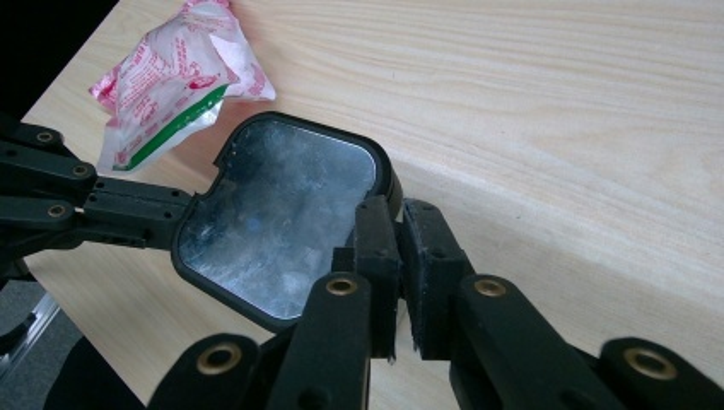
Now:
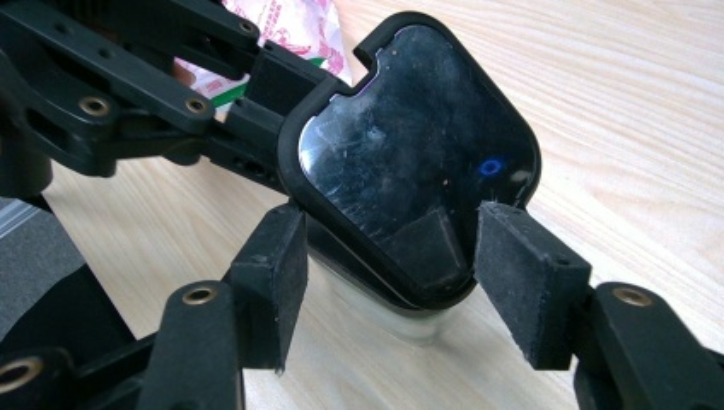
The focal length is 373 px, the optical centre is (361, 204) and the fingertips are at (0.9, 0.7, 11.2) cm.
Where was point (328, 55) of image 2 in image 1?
[235, 79]
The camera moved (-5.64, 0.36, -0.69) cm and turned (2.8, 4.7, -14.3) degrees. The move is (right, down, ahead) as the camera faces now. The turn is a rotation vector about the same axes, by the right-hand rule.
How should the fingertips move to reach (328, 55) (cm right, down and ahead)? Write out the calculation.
In image 1: (235, 79)
Lens distortion: small
Without the rotation = (235, 79) rotated by (-2.8, -4.7, 14.3) degrees = (236, 64)
Parallax in x = 236 − 328 = -92 px
Pixels from centre = 236 − 361 = -125 px
Depth = (focal length × move right − pixels from centre × move ahead) ÷ parallax = (373 × (-5.64) − (-125) × (-0.69)) ÷ (-92) = (-2103.72 − 86.25) ÷ (-92) = -2189.97 ÷ (-92) = 23.8 cm
Right of the camera = (x − centre x) × depth ÷ focal length = (328 − 361) × 23.8 ÷ 373 = -2.1 cm
Down from the camera = (y − centre y) × depth ÷ focal length = (55 − 204) × 23.8 ÷ 373 = -9.5 cm
Offset = (right, down, depth) − fingertips = (-2.1, -9.5, 23.8) − (0.9, 0.7, 11.2) = (-3.0, -10.2, 12.6) cm
If I closed now, would that point be between the fingertips? no
